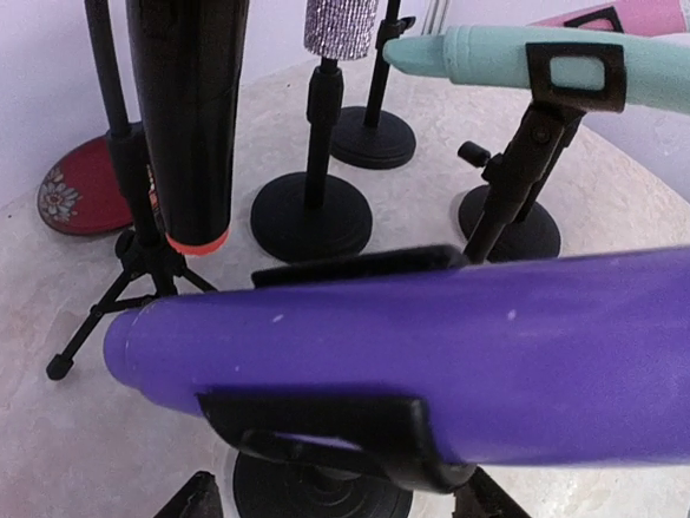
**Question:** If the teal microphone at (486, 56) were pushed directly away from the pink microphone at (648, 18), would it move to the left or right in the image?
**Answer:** left

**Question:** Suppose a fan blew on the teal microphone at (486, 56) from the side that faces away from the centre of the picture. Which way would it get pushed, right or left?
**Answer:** left

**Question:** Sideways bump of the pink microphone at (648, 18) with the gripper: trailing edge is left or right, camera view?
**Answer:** left

